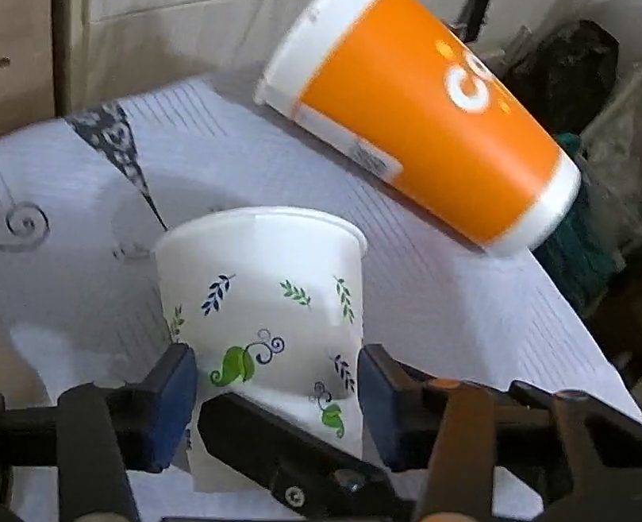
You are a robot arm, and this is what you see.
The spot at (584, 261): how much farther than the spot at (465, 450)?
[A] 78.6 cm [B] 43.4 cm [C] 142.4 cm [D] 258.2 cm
[A]
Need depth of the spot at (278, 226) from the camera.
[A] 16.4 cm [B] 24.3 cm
[A]
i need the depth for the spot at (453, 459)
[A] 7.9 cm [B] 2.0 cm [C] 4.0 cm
[A]
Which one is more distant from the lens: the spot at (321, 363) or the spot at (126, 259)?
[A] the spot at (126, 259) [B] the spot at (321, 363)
[A]
